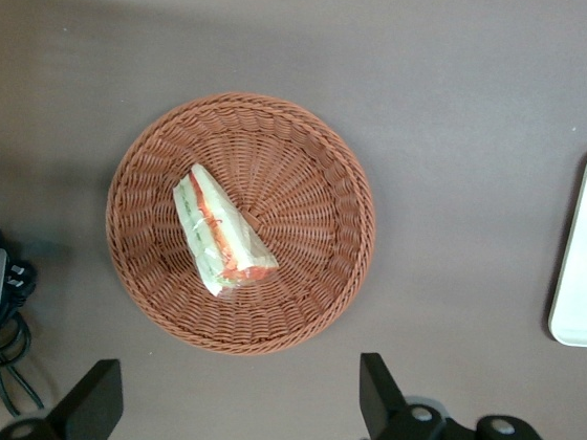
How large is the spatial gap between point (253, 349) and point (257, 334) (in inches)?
0.70

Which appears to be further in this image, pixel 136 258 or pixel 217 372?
pixel 217 372

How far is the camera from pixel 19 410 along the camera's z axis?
548 millimetres

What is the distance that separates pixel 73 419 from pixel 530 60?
54.8 cm

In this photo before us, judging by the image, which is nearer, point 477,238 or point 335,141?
point 335,141

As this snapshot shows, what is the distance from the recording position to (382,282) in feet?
1.703

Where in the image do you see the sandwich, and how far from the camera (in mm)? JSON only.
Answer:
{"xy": [219, 231], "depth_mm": 400}

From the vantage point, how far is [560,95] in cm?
47.6

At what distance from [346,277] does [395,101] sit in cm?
21.4

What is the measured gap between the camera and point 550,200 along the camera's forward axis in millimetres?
501

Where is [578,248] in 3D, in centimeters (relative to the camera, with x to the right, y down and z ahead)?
(36.4, 3.7, 51.1)

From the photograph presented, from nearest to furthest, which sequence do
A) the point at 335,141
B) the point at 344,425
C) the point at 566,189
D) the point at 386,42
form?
1. the point at 335,141
2. the point at 386,42
3. the point at 566,189
4. the point at 344,425

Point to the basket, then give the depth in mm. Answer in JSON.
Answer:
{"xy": [308, 135], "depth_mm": 437}

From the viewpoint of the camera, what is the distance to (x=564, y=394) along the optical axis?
554mm

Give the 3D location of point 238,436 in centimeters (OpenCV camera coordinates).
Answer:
(-7.6, 29.9, 56.0)

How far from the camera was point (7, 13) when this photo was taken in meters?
0.453

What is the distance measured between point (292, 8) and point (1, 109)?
35.4cm

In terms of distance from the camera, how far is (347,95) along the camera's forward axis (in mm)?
473

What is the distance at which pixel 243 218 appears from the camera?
1.572 feet
